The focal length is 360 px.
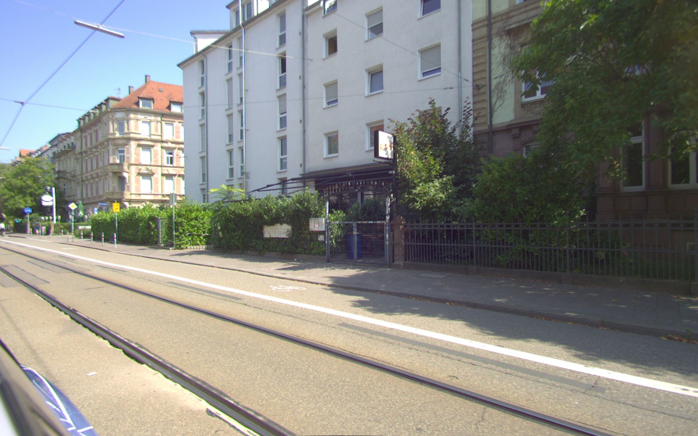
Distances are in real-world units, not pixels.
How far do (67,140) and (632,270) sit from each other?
76810mm

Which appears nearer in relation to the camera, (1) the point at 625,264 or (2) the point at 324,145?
(1) the point at 625,264

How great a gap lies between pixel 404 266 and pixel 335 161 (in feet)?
36.2

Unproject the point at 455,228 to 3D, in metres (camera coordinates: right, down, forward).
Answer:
(3.49, 0.35, 11.30)

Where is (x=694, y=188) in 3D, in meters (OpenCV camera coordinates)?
(9.62, -0.76, 9.94)

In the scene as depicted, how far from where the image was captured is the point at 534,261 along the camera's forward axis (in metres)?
9.12

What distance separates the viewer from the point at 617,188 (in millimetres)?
11016

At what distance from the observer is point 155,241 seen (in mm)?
22903

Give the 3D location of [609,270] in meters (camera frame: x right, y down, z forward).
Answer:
(6.47, 1.26, 8.82)

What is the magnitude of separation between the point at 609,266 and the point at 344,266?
24.9 ft

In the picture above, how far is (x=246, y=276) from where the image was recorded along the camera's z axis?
11471 millimetres

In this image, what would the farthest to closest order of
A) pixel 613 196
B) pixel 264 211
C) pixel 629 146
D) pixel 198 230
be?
pixel 198 230, pixel 264 211, pixel 613 196, pixel 629 146

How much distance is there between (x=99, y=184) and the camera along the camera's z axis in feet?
164

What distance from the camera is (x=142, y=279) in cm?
986

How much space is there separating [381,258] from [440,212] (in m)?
3.77

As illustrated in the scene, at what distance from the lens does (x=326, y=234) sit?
42.7 feet

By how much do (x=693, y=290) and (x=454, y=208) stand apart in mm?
5557

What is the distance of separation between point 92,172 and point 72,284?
171ft

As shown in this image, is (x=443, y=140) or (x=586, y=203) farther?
(x=443, y=140)

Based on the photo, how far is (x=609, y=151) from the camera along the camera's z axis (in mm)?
6451

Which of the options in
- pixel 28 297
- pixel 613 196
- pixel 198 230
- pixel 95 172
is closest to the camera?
pixel 28 297

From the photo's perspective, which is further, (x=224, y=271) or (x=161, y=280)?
(x=224, y=271)

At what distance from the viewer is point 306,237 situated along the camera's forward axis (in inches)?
543
